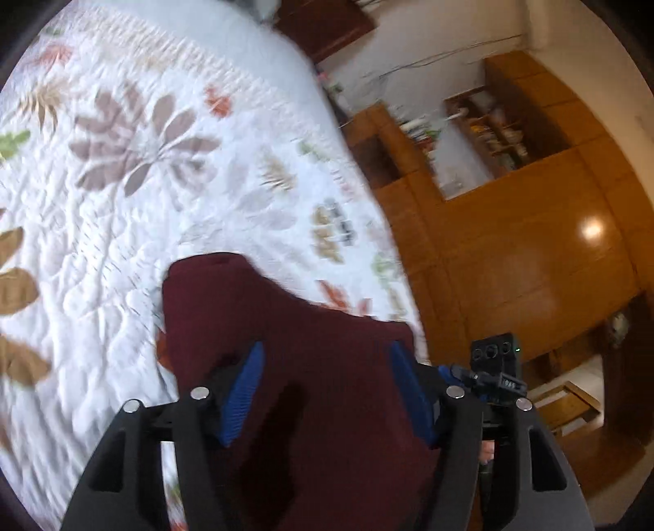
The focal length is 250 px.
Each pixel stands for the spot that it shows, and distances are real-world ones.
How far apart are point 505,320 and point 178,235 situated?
1.544m

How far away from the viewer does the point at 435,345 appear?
137.1cm

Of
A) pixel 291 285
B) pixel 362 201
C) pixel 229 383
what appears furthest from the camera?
pixel 362 201

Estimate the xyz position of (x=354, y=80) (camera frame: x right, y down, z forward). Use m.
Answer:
(0.225, -1.607, 1.556)

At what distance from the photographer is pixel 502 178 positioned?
122.8 centimetres

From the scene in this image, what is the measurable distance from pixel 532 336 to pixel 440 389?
5.056ft

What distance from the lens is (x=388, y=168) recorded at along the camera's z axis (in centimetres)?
181.1

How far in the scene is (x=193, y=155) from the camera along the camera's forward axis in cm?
18.4

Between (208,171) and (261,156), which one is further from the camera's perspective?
(261,156)

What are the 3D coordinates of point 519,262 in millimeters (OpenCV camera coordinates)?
(1127, -99, 1150)

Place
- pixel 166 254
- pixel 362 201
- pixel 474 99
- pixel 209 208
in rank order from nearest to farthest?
1. pixel 166 254
2. pixel 209 208
3. pixel 362 201
4. pixel 474 99

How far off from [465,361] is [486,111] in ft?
7.333

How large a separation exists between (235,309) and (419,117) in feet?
8.337

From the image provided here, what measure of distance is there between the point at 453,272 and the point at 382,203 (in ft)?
2.243

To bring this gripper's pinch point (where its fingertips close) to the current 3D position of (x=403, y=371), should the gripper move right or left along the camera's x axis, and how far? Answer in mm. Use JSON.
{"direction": "right", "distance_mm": 33}

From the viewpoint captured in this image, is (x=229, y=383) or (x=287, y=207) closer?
(x=229, y=383)

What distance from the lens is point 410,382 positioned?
88 mm

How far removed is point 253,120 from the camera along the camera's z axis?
296 mm

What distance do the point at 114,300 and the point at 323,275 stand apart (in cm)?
22.9

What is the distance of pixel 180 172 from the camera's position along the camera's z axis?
0.549ft

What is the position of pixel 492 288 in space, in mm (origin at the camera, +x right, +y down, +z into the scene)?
(963, 54, 1227)

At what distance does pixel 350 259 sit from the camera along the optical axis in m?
0.376

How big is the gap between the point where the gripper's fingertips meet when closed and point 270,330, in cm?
5.7

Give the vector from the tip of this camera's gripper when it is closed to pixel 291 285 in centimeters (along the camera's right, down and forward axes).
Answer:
(-3.3, -2.8, 11.2)

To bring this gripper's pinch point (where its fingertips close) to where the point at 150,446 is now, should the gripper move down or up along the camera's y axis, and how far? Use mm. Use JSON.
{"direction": "down", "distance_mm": 19}

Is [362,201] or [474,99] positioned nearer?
[362,201]

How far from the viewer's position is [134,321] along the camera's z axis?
107 millimetres
